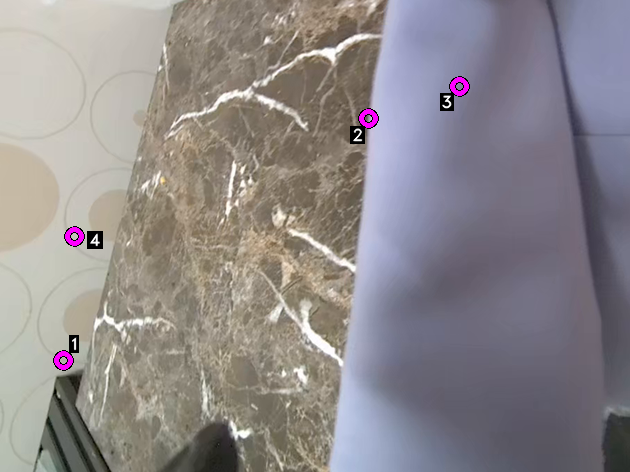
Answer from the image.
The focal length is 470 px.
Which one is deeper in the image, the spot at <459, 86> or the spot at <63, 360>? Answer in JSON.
{"answer": "spot at <63, 360>"}
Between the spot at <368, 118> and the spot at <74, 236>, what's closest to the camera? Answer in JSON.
{"answer": "spot at <368, 118>"}
